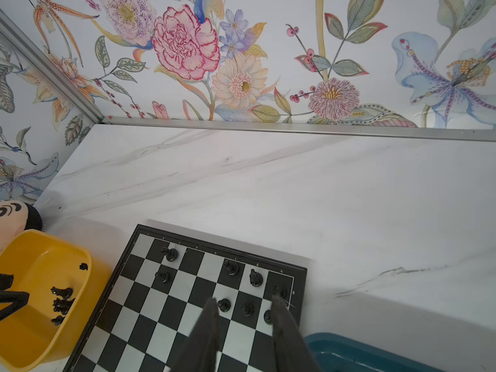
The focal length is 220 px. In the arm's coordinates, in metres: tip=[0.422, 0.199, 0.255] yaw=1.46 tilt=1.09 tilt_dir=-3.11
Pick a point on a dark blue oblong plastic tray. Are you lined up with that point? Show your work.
Dark blue oblong plastic tray: at (373, 369)
Where the gripper would land if lowered straight down: (289, 333)
Offset right in the picture ~ 0.088 m
Offset up in the picture ~ -0.033 m
Picture right, in the arm's axes = (cos(yaw), sin(yaw)) = (cos(1.46), sin(1.46)) = (0.111, 0.994)
Picture up, in the arm's axes = (-sin(yaw), cos(yaw)) = (-0.994, 0.111)
Move = offset right * picture right + offset up * picture up = 0.088 * (0.111, 0.994) + (-0.033) * (-0.994, 0.111) = (0.043, 0.084) m
Target = tip + move = (0.422, 0.199) + (0.043, 0.084) = (0.465, 0.283) m
Length of the move = sqrt(0.043**2 + 0.084**2) = 0.094 m
Lined up (within 0.02 m)? 0.094 >= 0.02, so no
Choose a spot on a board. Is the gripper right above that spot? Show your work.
Board: at (147, 311)
Where the gripper would land if lowered straight down: (289, 333)
Offset right in the picture ~ -0.208 m
Offset up in the picture ~ 0.030 m
Picture right, in the arm's axes = (cos(yaw), sin(yaw)) = (cos(1.46), sin(1.46)) = (0.111, 0.994)
Picture up, in the arm's axes = (-sin(yaw), cos(yaw)) = (-0.994, 0.111)
Move = offset right * picture right + offset up * picture up = -0.208 * (0.111, 0.994) + 0.030 * (-0.994, 0.111) = (-0.053, -0.203) m
Target = tip + move = (0.422, 0.199) + (-0.053, -0.203) = (0.369, -0.004) m
Length of the move = sqrt((-0.053)**2 + (-0.203)**2) = 0.210 m
Lined up (within 0.02 m)? 0.210 >= 0.02, so no
